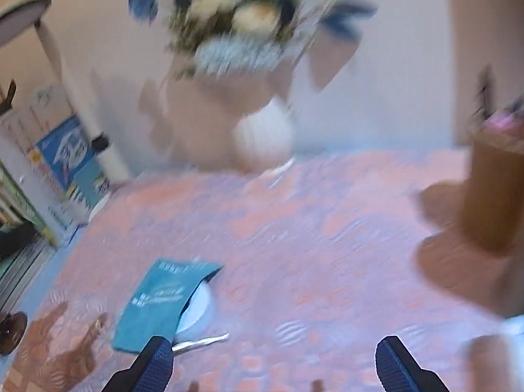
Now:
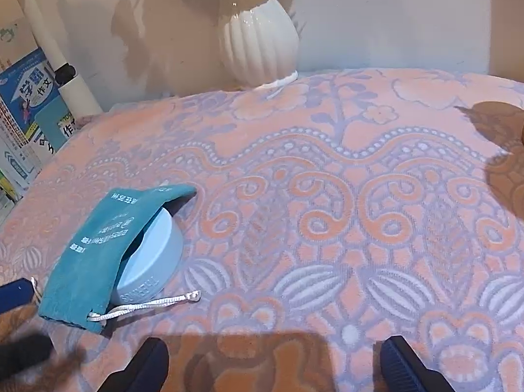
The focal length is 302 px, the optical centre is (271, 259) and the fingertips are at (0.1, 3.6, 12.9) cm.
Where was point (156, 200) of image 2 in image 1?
[197, 274]
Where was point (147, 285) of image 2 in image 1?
[195, 330]
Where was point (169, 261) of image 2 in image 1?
[208, 315]
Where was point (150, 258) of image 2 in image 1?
[197, 314]
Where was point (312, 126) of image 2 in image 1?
[302, 216]
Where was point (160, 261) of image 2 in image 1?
[203, 316]
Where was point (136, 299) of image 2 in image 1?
[189, 339]
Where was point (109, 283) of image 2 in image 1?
[172, 329]
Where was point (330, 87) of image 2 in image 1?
[316, 177]
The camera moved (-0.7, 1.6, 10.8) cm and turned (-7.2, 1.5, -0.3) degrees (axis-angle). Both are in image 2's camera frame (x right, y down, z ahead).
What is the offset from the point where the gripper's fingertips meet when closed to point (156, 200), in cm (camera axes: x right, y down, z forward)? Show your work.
Match in image 1: (197, 274)
Lens distortion: too large to triangulate
Depth by eye ≈ 17.7 cm
Right of the camera ≈ -7.2 cm
Down from the camera ≈ -3.7 cm
From the fingertips = (right, down, depth) - fingertips = (-7.2, -3.7, 17.7) - (0.1, 3.6, 12.9) = (-7.3, -7.3, 4.8) cm
Would the fingertips close on that exact spot? no
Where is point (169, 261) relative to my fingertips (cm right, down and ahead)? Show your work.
Match in image 1: (208, 315)
Lens distortion: small
Without the rotation = (208, 315) rotated by (7.2, -1.5, 0.3) degrees = (201, 276)
Parallax in x = 201 - 169 = 32 px
Pixels from centre = 201 - 271 = -70 px
Depth = (focal length * move right - pixels from centre * move ahead) / parallax = (302 * (-0.7) - (-70) * 10.8) / 32 = (-211.4 - (-756)) / 32 = 544.6 / 32 = 17.0 cm
Right of the camera ≈ -6.0 cm
Down from the camera ≈ 0.1 cm
From the fingertips = (right, down, depth) - fingertips = (-6.0, 0.1, 17.0) - (0.1, 3.6, 12.9) = (-6.1, -3.5, 4.1) cm
Would the fingertips close on that exact spot? no
